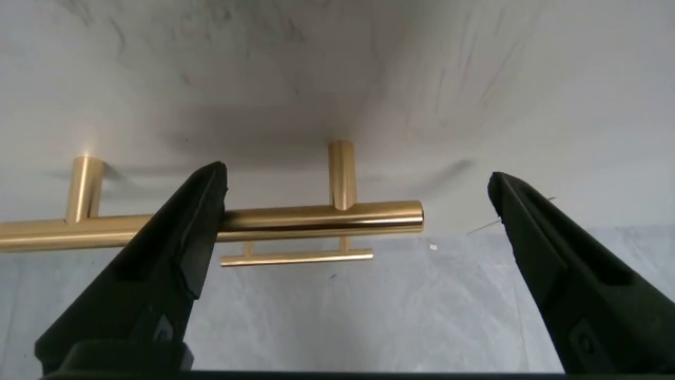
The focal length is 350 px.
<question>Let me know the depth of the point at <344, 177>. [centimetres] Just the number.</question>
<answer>14.4</answer>
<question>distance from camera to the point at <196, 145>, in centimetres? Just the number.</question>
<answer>14.4</answer>
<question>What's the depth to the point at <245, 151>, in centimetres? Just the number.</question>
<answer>15.3</answer>
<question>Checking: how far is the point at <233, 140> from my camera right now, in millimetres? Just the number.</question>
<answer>144</answer>
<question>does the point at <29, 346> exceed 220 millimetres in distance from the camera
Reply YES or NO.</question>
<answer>YES</answer>
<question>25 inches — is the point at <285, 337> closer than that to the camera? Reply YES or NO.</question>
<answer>YES</answer>
